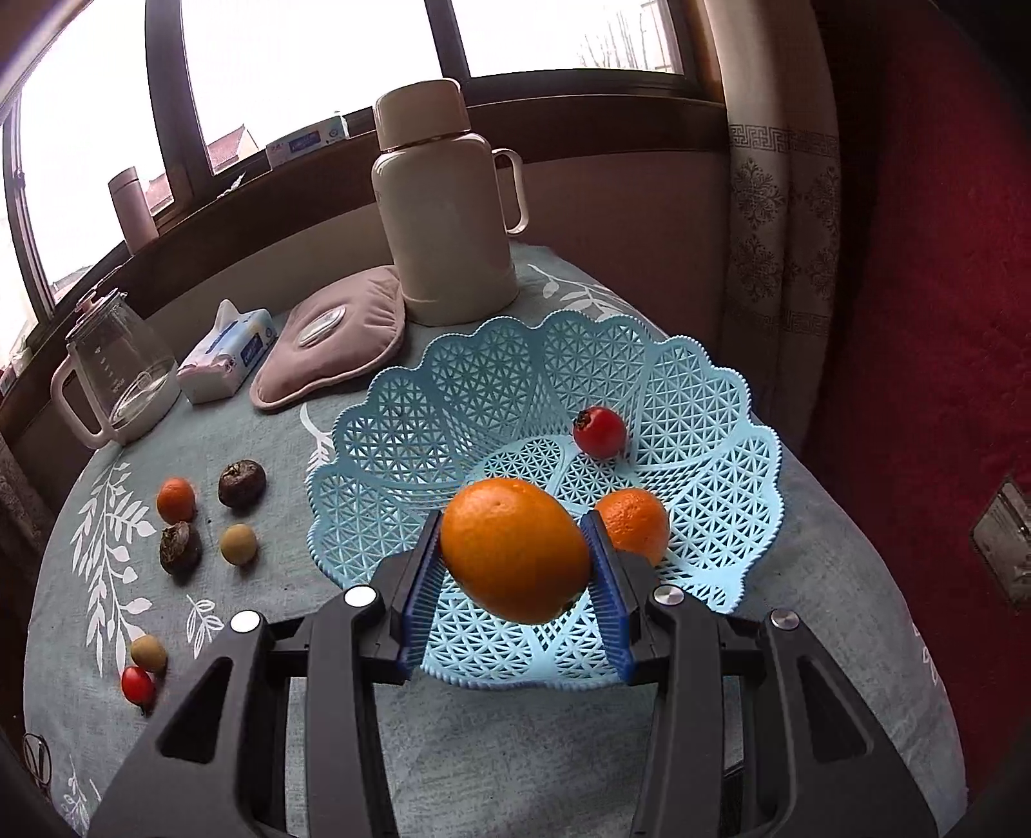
> After turning the image a quarter turn clockwise, would the red fruit at (599, 432) sit above or below the dark brown round fruit at (241, 484)?
below
> If a depth map placed the orange at (513, 548) at the distance where the red fruit at (599, 432) really is, would the mapped distance for the orange at (513, 548) be too low or too high?
too high
> After a horizontal flip of the picture, which one should I tell a viewer is the rightmost, the dark brown round fruit at (241, 484) or the orange at (513, 548)?
the dark brown round fruit
